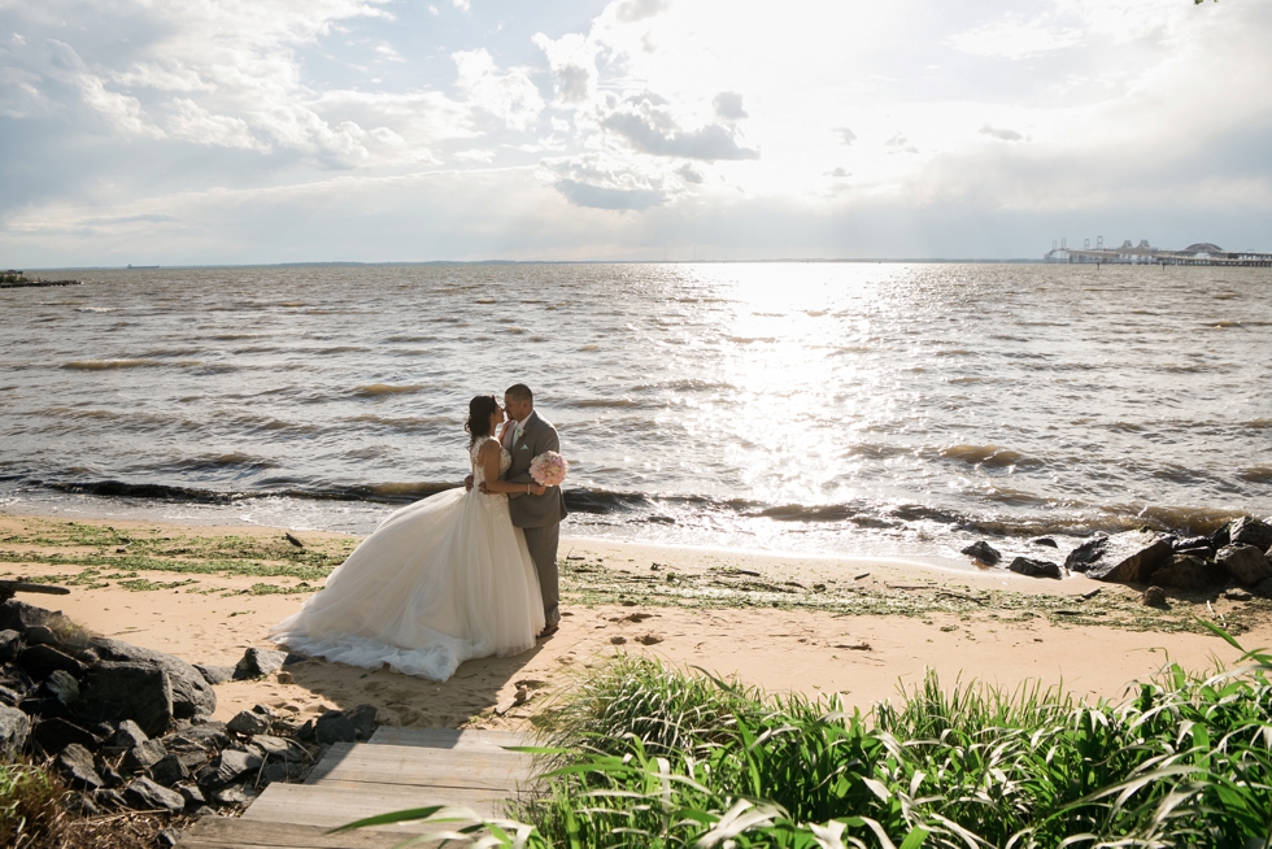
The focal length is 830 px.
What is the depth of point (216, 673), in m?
6.33
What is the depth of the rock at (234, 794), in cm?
433.2
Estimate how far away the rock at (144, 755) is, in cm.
439.8
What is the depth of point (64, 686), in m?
4.88
